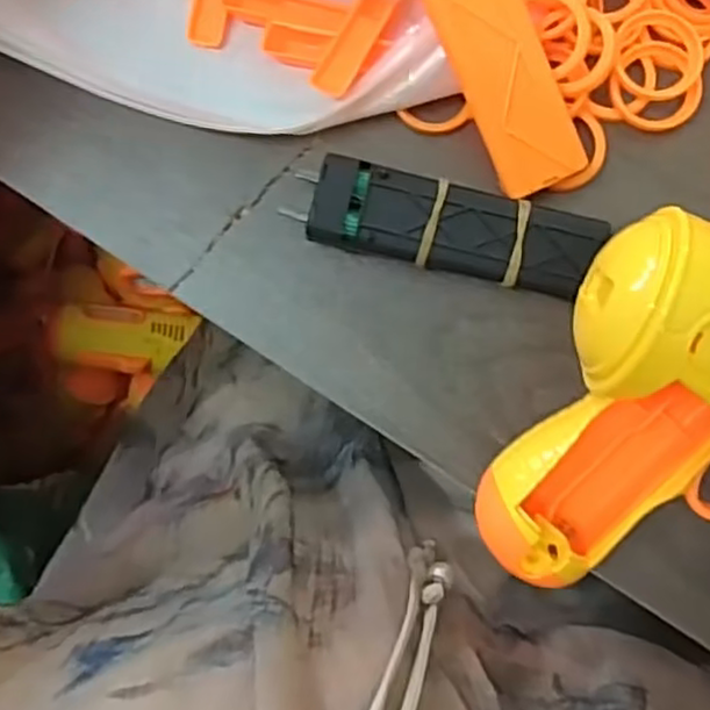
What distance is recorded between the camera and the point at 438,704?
0.21 m

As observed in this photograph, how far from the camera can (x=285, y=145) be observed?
12.10 inches

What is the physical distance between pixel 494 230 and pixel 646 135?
3.14 inches

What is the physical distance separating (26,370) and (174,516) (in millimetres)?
476

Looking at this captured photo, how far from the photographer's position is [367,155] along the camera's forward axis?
12.21 inches

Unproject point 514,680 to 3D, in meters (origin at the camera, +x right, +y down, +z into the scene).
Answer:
(0.051, 0.101, 0.260)

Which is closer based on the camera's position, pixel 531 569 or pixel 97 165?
pixel 531 569

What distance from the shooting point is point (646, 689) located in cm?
24.7

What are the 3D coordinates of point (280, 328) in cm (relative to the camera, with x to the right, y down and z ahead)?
(-2.8, -1.2, 30.7)

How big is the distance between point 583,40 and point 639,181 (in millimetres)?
62

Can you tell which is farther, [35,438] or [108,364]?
[35,438]

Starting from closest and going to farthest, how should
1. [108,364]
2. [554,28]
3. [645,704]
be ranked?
[645,704] < [554,28] < [108,364]

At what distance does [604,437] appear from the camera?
24.7 cm

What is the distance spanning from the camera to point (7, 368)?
30.14 inches

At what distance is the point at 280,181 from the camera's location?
30.7 centimetres

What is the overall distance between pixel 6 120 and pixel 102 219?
53mm

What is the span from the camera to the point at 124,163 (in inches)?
12.16

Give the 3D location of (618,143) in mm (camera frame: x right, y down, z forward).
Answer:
(106, -85, 298)

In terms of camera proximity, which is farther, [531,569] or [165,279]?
[165,279]

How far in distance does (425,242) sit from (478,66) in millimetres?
65

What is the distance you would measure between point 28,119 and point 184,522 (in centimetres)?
17.4

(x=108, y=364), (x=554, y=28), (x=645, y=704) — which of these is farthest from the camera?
(x=108, y=364)

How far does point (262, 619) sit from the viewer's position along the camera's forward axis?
21.6 centimetres
